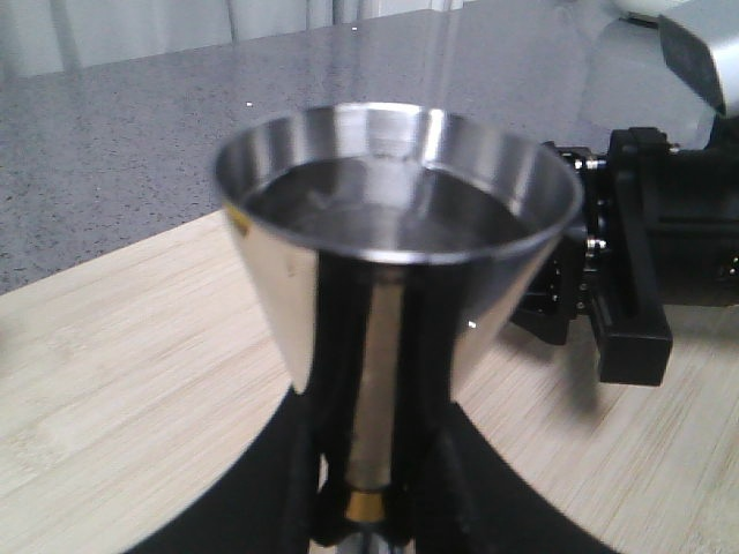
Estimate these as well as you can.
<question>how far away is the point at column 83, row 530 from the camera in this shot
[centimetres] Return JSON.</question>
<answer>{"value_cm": 17.1}</answer>
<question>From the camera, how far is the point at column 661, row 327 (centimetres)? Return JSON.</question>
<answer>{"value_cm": 17.9}</answer>
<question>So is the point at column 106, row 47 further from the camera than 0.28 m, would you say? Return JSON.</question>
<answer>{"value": true}</answer>
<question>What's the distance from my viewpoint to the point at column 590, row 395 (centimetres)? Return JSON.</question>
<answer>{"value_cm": 22.9}</answer>
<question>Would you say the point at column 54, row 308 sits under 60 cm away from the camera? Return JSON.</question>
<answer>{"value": true}</answer>
